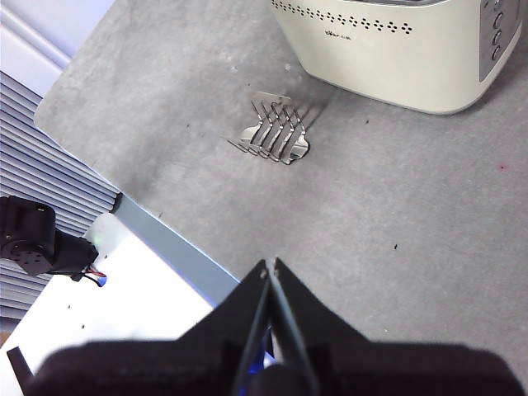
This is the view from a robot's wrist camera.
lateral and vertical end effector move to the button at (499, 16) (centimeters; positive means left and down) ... [-19.8, -10.1]
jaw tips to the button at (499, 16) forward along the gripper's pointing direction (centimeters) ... 25.2
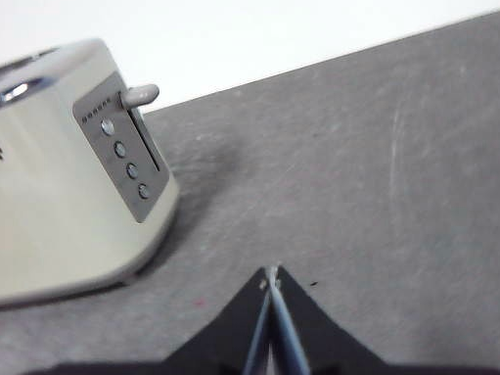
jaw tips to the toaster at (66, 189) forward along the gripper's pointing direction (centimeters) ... 20.2
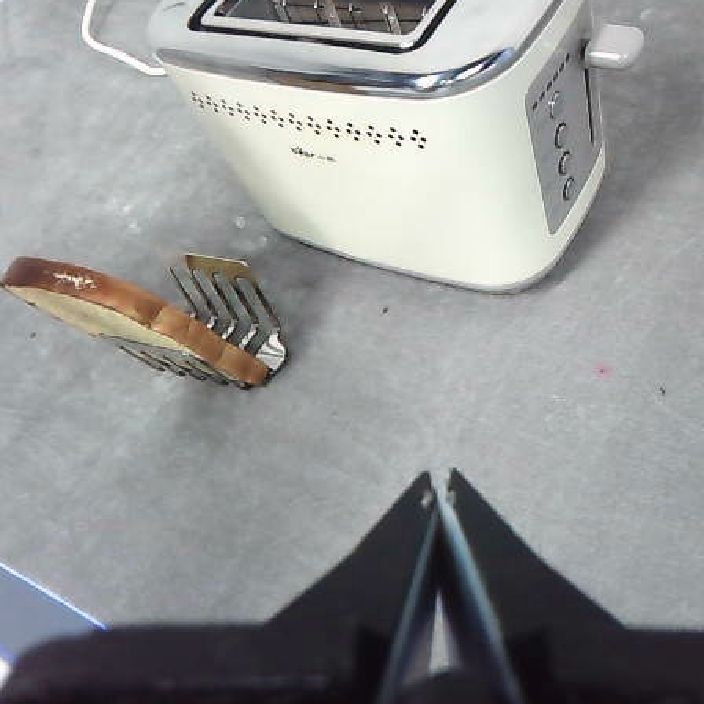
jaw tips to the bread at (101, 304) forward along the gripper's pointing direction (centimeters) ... 25.4
